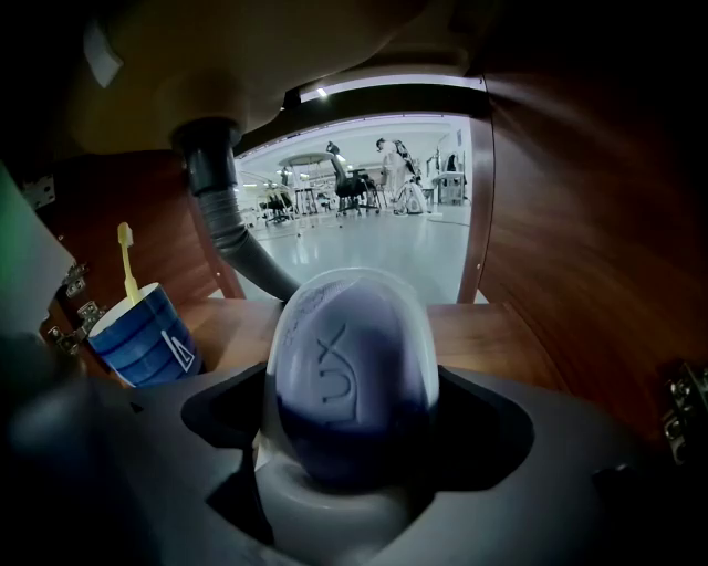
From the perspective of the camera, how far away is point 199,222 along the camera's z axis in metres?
0.288

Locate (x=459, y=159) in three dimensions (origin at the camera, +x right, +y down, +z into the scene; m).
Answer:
(2.818, -3.268, 3.270)

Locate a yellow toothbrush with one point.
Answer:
(126, 259)

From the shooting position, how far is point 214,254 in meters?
0.334

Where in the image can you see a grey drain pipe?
(217,199)

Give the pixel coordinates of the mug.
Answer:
(144, 337)

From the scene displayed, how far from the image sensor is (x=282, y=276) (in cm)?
18.6

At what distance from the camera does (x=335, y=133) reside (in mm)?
4117

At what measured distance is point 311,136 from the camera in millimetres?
4222

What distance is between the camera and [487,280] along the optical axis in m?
0.208

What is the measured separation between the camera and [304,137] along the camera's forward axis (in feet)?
13.900

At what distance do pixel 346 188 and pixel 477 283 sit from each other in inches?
94.13

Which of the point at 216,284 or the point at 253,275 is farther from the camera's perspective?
the point at 216,284

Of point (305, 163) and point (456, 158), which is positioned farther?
point (456, 158)

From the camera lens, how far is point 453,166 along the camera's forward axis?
3.539 meters

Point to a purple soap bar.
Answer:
(349, 354)

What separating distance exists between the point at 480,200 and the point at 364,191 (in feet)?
7.372

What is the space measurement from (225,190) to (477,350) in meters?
0.244

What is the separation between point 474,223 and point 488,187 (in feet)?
0.223

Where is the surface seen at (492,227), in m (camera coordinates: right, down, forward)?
(0.195, -0.080, 0.182)

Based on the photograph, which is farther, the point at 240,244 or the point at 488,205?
the point at 488,205
